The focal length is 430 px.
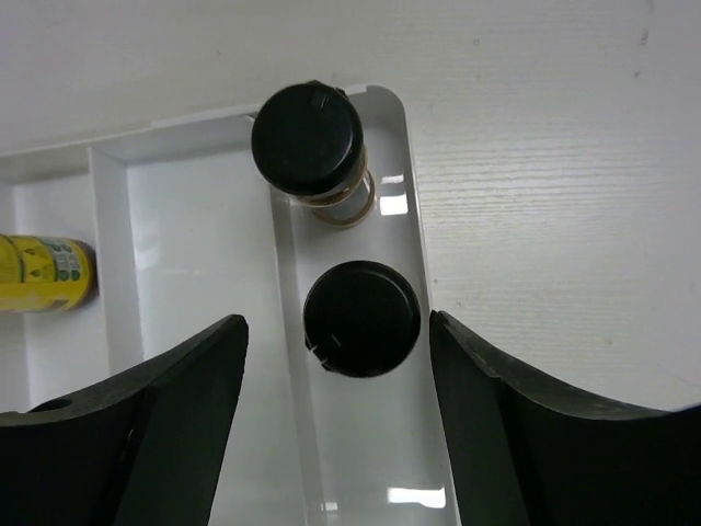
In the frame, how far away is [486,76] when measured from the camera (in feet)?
0.834

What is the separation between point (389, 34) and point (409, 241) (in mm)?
128

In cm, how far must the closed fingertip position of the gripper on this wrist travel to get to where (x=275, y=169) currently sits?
5.8

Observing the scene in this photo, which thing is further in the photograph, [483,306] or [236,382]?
[483,306]

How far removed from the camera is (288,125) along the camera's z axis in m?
0.152

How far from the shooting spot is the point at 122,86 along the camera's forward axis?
277mm

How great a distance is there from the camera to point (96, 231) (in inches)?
9.52

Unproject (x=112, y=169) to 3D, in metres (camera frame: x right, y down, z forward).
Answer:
(-0.144, -0.058, 0.256)

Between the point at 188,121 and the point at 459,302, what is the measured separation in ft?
0.585

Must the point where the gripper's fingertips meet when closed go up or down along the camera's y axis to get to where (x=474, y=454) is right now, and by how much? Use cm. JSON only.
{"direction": "down", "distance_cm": 2.2}

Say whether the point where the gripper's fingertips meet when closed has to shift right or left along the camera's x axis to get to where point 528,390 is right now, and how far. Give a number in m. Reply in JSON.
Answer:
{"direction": "right", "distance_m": 0.038}

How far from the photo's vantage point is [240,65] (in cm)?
27.0

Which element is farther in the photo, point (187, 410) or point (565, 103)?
point (565, 103)

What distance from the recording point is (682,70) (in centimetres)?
24.4

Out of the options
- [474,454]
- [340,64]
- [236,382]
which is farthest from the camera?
[340,64]

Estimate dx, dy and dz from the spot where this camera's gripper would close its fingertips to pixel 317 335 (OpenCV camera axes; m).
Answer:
(-0.007, 0.005, 0.000)

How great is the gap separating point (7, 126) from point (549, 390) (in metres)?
0.353

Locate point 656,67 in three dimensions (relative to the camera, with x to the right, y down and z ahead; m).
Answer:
(0.174, -0.114, 0.245)

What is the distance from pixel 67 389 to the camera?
0.268 meters

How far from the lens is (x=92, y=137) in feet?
0.908

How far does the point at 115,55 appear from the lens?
0.914 ft

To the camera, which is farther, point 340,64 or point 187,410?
point 340,64

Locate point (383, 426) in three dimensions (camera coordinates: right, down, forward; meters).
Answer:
(0.018, 0.092, 0.248)

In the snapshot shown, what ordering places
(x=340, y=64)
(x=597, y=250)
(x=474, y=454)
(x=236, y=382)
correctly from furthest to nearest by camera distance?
(x=340, y=64) > (x=597, y=250) > (x=236, y=382) > (x=474, y=454)

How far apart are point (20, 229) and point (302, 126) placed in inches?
9.21

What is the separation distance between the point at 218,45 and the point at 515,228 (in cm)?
21.5

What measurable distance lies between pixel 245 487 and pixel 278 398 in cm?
5.6
